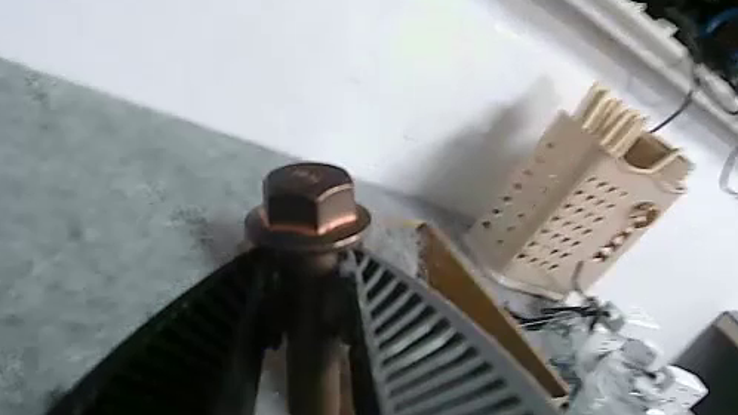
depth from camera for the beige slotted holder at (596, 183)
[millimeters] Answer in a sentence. Measured from the camera, the beige slotted holder at (596, 183) is 608 millimeters away.
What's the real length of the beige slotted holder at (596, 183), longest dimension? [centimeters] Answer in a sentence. End to end, the beige slotted holder at (596, 183) spans about 20.0 centimeters.
